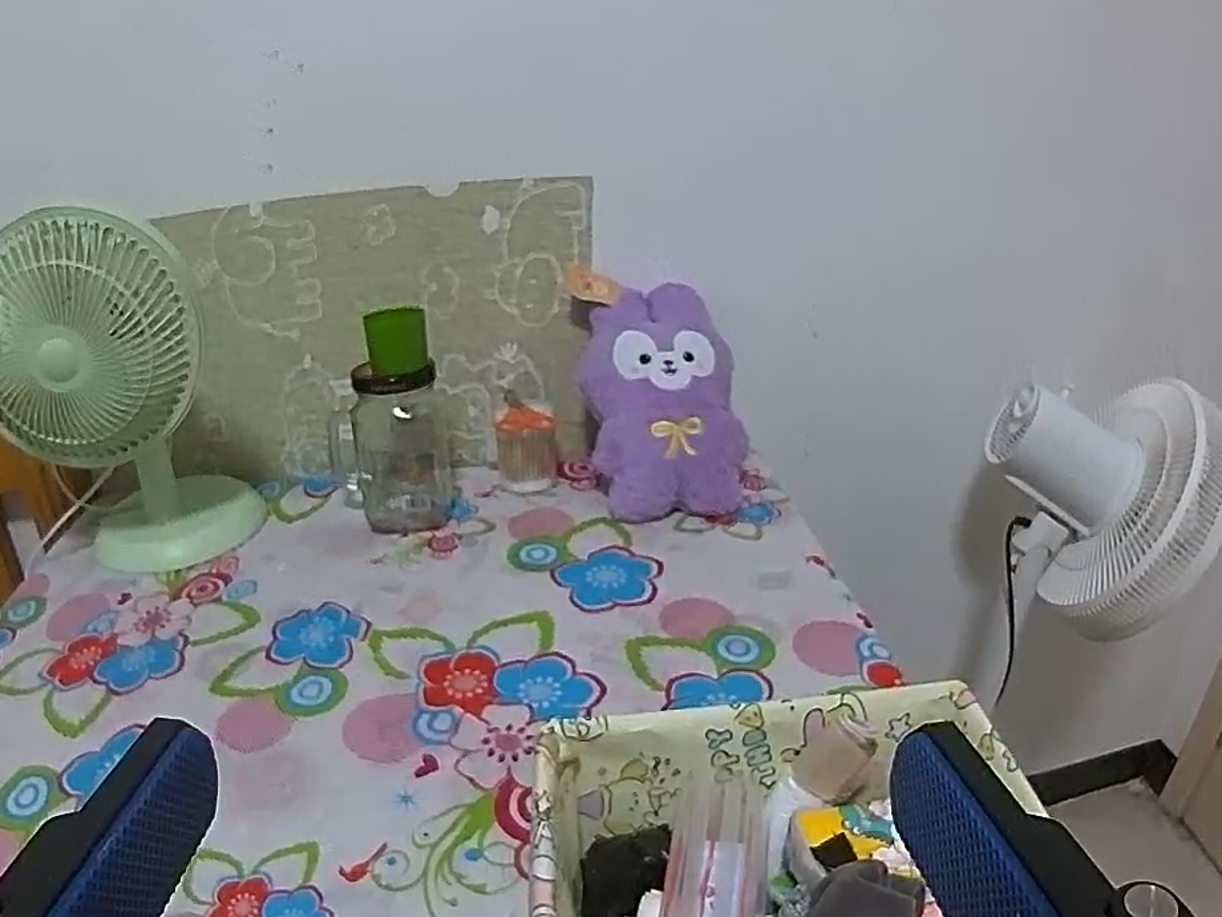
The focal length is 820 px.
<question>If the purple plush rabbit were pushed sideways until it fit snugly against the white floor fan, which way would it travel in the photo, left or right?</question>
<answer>Right.</answer>
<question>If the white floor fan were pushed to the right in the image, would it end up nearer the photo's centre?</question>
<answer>No.</answer>
